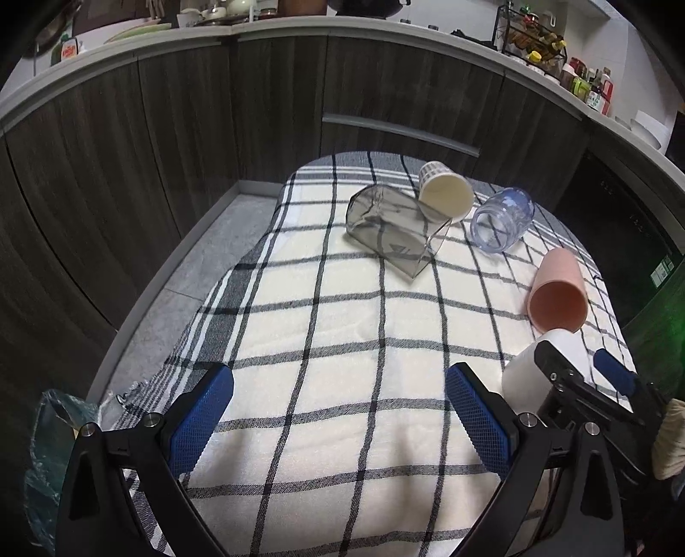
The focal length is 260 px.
**Question:** How far away from the viewer does the spot at (229,325) sit? Answer in centimeters. Format: JSON
**Answer:** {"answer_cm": 20.4}

**Question:** does the spot at (445,185) exceed 60 cm in distance from the camera
Format: JSON
**Answer:** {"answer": false}

**Question:** So is the spot at (263,280) further from the camera than 20 cm, would you say? Format: JSON
**Answer:** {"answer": true}

**Question:** Say the depth of the spot at (385,295). Answer in centimeters. Format: JSON
**Answer:** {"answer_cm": 23.9}

**Question:** What's the distance to the spot at (327,503) from the camera position? Answer in centimeters. Format: JSON
**Answer:** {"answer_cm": 12.8}

**Question:** Find the real distance, not the image one, between the spot at (359,498) and the spot at (229,325). Answer in centimeters. Format: JSON
**Answer:** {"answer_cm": 16.5}

**Question:** Which one's nearer, the spot at (359,498) or the spot at (483,85)? Format: JSON
**Answer:** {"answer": "spot at (359,498)"}

